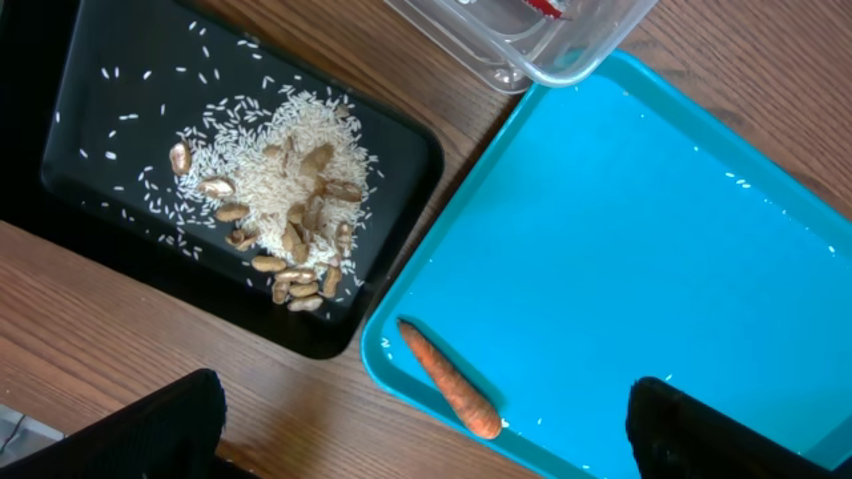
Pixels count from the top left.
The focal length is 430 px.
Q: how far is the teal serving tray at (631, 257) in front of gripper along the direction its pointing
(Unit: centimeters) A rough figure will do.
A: 22 cm in the pointing direction.
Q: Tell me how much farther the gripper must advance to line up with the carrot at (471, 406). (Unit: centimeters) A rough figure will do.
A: 18 cm along the approach axis.
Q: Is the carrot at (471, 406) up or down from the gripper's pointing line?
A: The gripper should go down.
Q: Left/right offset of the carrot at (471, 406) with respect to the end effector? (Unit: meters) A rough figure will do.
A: About 0.04 m right.
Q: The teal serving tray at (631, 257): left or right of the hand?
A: Hmm, right.
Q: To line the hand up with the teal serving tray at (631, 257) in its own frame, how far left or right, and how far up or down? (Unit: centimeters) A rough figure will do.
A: Go 16 cm right and 8 cm down.
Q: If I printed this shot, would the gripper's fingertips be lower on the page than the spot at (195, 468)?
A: No.
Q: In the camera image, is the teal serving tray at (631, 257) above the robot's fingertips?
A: Yes.
